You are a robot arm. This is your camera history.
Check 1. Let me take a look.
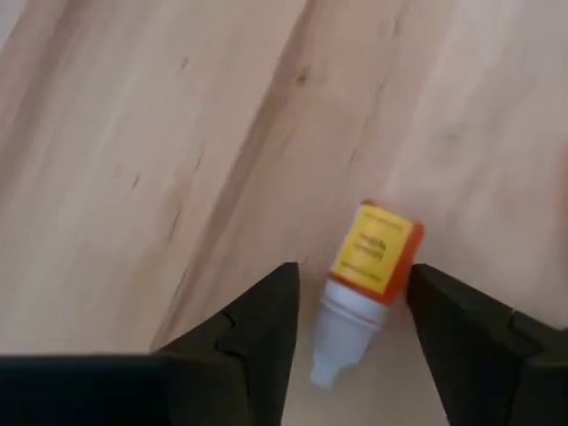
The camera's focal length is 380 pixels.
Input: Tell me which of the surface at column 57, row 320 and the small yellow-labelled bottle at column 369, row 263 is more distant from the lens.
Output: surface at column 57, row 320
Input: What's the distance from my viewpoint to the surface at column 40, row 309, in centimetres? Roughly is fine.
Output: 12
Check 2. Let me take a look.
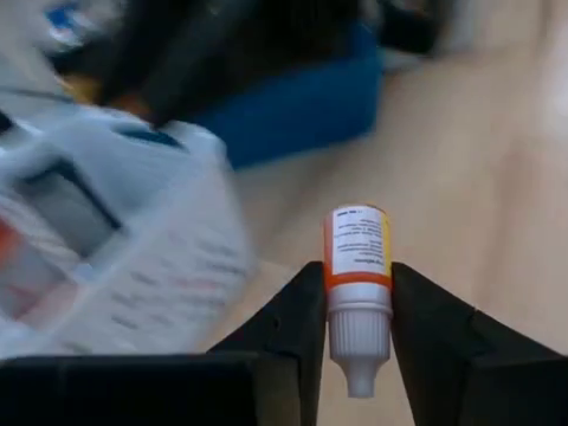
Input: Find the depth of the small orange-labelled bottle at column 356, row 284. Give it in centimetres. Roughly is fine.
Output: 9
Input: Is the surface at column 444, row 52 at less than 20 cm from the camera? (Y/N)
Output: N
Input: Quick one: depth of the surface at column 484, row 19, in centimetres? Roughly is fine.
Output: 43
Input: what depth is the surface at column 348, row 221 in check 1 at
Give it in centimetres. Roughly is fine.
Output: 11
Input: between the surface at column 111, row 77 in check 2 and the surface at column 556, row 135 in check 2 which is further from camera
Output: surface at column 556, row 135 in check 2
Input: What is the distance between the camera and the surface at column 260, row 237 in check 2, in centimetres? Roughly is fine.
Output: 26
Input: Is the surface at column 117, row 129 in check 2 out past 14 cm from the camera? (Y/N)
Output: Y
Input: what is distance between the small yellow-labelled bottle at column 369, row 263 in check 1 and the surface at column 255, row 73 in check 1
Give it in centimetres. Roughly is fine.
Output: 7
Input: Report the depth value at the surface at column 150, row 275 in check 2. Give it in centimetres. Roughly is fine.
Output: 17
